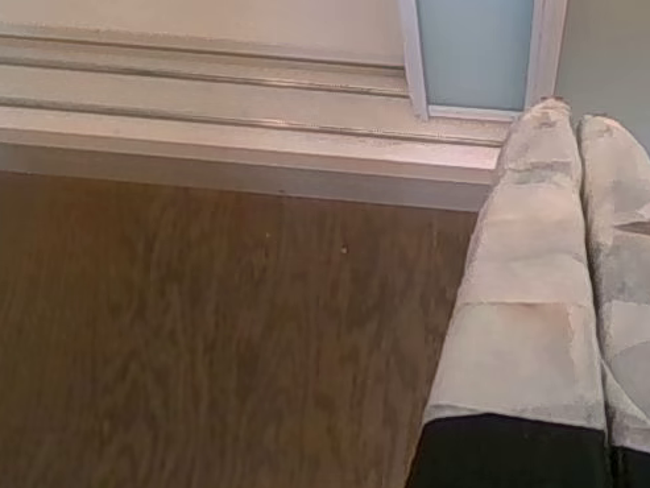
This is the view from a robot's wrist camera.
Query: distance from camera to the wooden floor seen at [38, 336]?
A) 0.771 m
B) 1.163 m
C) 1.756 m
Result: A
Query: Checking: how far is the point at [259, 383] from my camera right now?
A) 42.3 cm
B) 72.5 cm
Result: B
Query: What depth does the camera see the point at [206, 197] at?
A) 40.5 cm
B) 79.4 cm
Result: B
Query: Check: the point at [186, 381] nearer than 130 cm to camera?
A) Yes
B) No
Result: A
